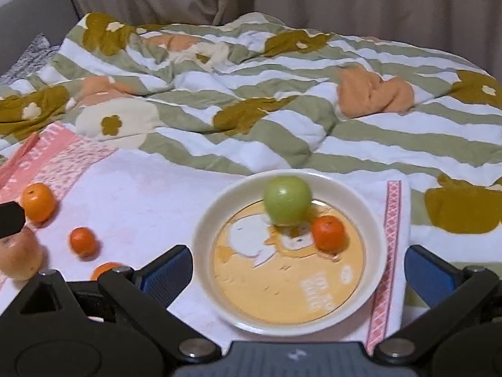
i need the depth for the small orange located at (36, 199)
It's roughly 376 millimeters from the lens.
What's the z-distance of the cream plate located at (247, 191) from the camera?
Depth: 400 millimeters.
Give an estimate of the distance between the small orange located at (36, 199) and the green apple located at (287, 195).
approx 356 millimeters
How far off is the green apple located at (287, 195) from whoever took this picture?
Somewhere near 360 millimeters.
Is the green apple located at (287, 195) more than 20 millimeters wide, edge to edge? Write 1 for yes and 0 for no.
1
